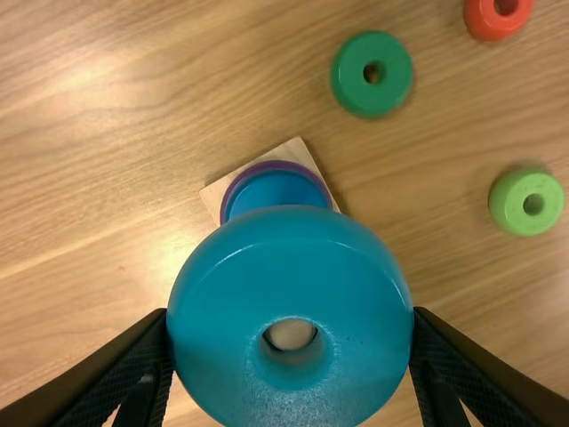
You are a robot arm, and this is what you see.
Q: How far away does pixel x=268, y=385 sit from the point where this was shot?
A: Its depth is about 8.4 cm.
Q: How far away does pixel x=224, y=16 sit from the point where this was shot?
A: Its depth is about 24.5 cm.
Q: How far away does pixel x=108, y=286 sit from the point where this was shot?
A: Its depth is about 27.6 cm.
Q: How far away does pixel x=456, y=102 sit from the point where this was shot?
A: Its depth is about 26.6 cm.
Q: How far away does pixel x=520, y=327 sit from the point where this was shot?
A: Its depth is about 30.4 cm.
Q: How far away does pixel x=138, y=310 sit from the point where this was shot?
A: Its depth is about 28.1 cm.
